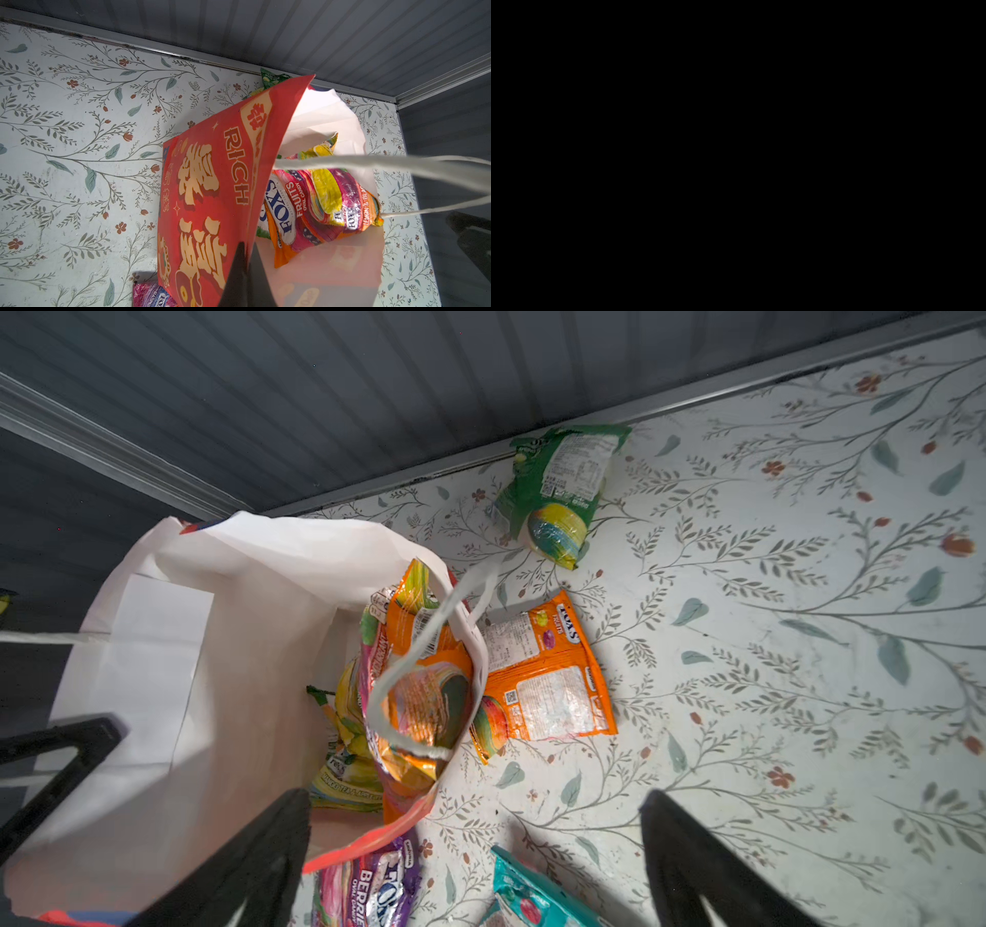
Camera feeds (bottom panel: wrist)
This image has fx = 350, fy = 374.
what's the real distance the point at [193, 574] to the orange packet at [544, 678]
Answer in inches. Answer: 10.8
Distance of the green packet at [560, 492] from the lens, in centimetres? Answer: 35.0
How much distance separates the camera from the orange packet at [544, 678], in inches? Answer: 12.8
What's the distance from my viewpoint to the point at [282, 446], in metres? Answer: 0.500
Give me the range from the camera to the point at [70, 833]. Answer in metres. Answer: 0.169
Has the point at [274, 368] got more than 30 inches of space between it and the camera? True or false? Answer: false
